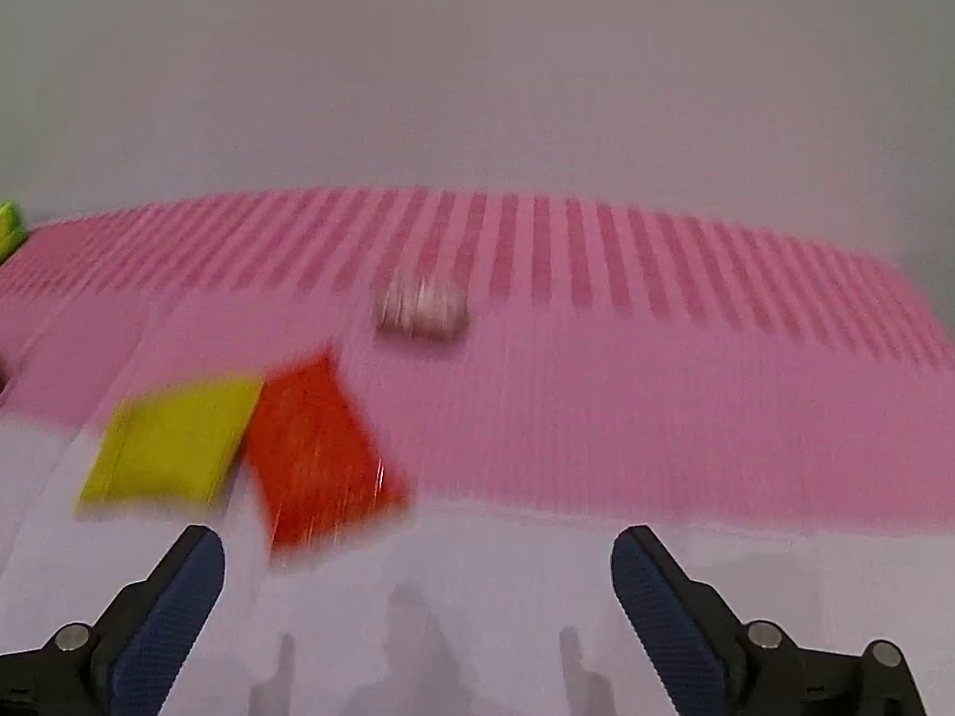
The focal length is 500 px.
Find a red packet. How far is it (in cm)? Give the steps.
Position in the image: (322, 475)
Opposite edges: (256, 470), (363, 429)
Size in the image = √((363 − 256)² + (470 − 429)²) = 115 px
True size ≈ 5.2 cm
Distance from the camera = focal length × true size / size in the image = 500 × 5.2 / 115 = 22.6 cm
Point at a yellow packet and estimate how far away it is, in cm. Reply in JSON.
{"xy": [173, 441], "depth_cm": 21.5}
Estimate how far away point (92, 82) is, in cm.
36.8
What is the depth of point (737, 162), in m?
0.320
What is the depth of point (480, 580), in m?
0.181
